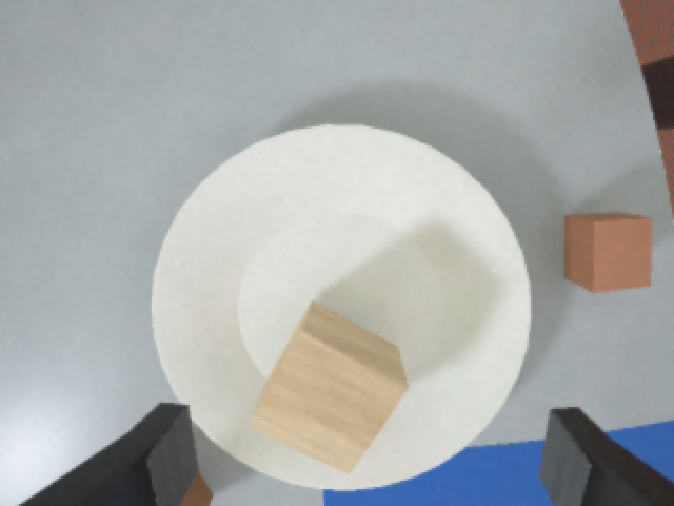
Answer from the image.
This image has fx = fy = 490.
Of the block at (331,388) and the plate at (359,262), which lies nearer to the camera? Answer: The block.
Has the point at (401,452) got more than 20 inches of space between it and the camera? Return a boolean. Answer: False
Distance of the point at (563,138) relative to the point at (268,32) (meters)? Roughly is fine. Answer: 0.16 meters.
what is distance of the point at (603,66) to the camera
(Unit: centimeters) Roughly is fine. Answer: 22 centimeters.
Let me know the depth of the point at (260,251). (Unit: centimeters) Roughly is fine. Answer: 24 centimeters.
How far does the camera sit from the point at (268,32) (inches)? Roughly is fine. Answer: 9 inches.
